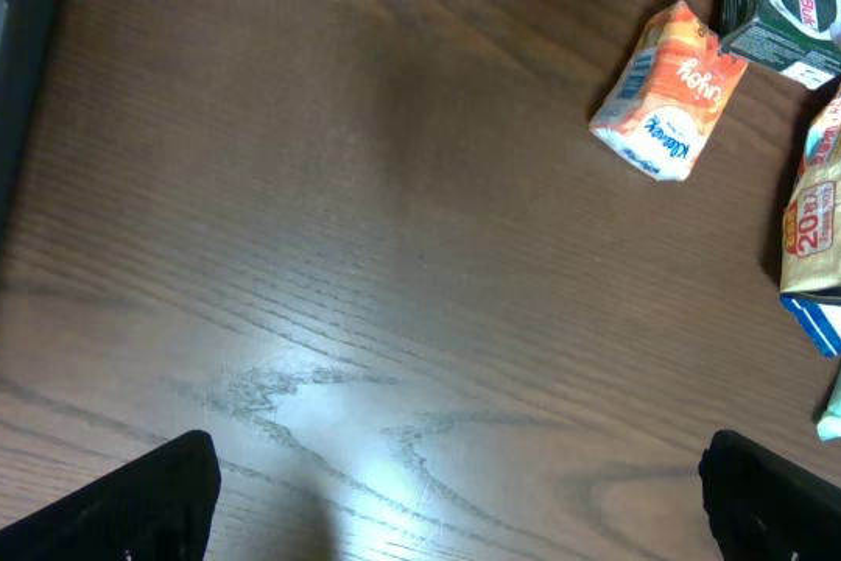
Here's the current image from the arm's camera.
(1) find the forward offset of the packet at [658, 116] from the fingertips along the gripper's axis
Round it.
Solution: 18 centimeters.
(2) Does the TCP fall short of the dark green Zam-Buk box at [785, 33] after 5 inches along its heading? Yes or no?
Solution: Yes.
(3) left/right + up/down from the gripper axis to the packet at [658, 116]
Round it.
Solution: 10 centimeters to the right; 4 centimeters up.
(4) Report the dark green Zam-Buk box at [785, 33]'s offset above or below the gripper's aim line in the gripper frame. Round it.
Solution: 7 centimeters up.
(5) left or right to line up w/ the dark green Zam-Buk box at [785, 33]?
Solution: Right.
